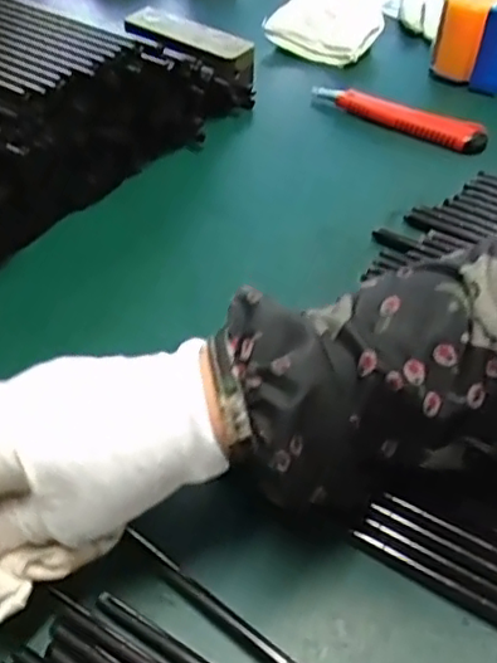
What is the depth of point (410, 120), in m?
0.522
